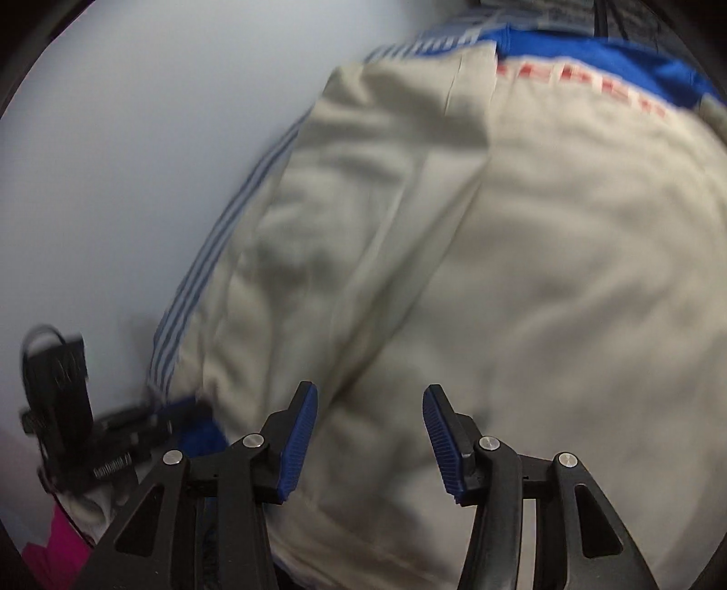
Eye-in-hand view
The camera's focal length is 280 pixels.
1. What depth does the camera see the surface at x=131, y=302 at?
12.8 inches
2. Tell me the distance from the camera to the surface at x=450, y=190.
7.6 inches
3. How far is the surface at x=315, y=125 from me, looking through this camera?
12.3 inches
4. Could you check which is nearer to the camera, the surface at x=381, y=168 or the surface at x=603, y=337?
The surface at x=603, y=337
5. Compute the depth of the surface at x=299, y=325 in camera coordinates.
8.0 inches
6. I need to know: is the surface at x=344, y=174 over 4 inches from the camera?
Yes
